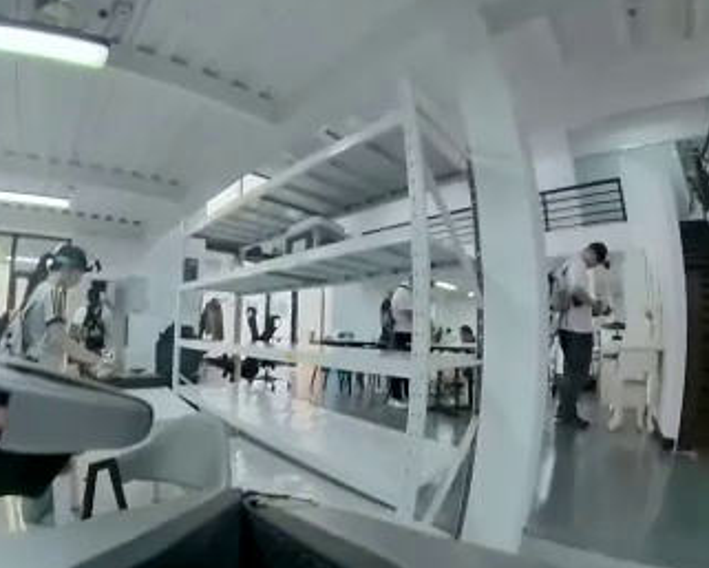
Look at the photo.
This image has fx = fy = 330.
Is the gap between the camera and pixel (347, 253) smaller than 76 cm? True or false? False
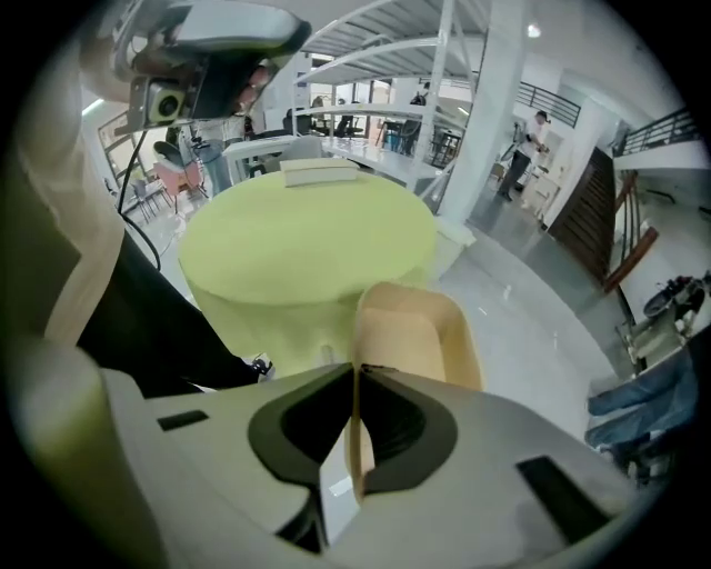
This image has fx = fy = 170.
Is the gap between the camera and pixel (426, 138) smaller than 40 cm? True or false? False
